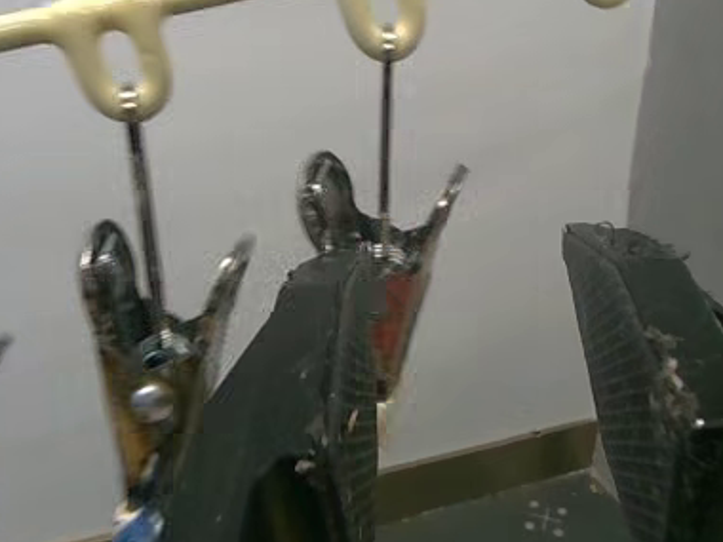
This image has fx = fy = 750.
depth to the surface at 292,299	8.6 centimetres
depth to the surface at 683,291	7.7 centimetres
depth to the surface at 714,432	6.4 centimetres
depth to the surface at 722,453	6.4 centimetres
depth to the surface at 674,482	6.6 centimetres
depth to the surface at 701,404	6.6 centimetres
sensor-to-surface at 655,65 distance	84.8 centimetres
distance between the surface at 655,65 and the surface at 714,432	88.5 centimetres
